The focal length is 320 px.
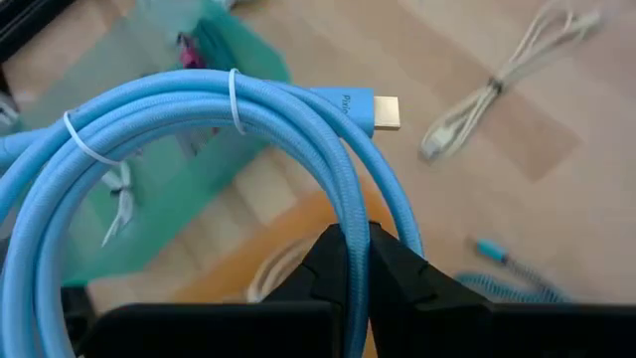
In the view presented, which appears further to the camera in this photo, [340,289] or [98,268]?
[98,268]

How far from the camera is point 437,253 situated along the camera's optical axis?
24.7cm

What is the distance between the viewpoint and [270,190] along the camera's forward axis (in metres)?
0.298

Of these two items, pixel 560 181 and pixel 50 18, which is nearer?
pixel 560 181

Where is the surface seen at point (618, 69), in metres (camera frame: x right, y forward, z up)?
(0.232, 0.246, 0.086)

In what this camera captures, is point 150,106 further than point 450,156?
No

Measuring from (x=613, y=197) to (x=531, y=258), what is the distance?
0.072 meters

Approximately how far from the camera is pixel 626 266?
214 mm

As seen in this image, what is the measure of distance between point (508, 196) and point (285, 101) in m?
0.216

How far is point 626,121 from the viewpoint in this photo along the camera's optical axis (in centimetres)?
23.5

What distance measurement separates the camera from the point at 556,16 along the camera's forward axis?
10.61 inches

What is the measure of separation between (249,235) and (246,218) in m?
0.016

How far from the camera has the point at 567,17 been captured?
0.873 ft

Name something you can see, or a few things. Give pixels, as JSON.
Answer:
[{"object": "coiled blue cable", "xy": [199, 129]}]

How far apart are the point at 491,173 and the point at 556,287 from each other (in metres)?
0.091

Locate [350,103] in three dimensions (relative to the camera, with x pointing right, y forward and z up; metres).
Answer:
(0.011, 0.111, 0.026)

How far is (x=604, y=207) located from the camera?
225 mm

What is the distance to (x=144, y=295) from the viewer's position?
305 millimetres
